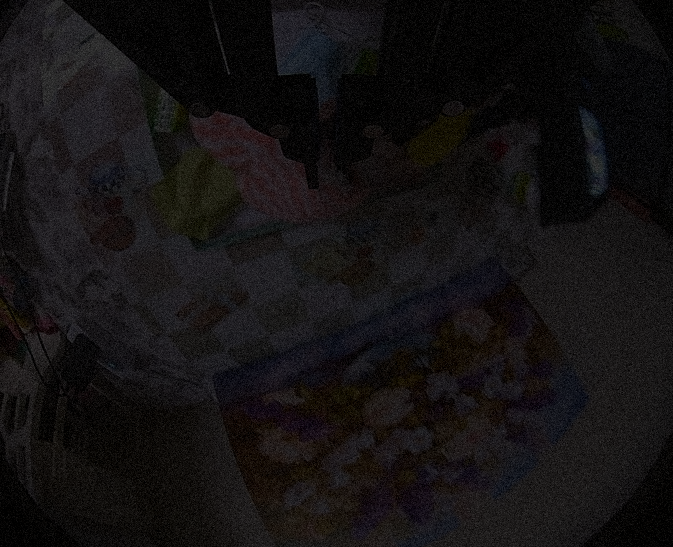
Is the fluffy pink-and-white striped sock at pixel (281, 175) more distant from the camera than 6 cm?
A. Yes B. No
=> A. Yes
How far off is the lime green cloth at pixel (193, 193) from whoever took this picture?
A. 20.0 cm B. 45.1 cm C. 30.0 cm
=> A. 20.0 cm
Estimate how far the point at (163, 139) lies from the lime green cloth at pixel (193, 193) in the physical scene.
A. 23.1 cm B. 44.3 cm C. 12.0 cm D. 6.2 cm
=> D. 6.2 cm
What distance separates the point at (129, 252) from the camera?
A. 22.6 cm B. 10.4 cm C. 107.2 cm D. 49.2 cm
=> A. 22.6 cm
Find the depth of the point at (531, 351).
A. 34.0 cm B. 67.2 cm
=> A. 34.0 cm
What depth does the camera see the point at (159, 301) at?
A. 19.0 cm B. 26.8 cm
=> B. 26.8 cm
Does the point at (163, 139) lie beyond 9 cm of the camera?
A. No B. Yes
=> B. Yes
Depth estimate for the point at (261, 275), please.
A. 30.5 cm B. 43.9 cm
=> A. 30.5 cm
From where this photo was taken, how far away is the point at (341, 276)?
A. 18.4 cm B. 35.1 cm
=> B. 35.1 cm
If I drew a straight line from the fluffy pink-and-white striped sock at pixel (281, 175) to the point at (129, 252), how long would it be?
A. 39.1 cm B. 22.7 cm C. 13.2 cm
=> B. 22.7 cm
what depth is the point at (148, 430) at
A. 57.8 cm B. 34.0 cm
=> B. 34.0 cm
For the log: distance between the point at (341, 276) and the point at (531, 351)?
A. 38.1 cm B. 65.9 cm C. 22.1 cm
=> A. 38.1 cm
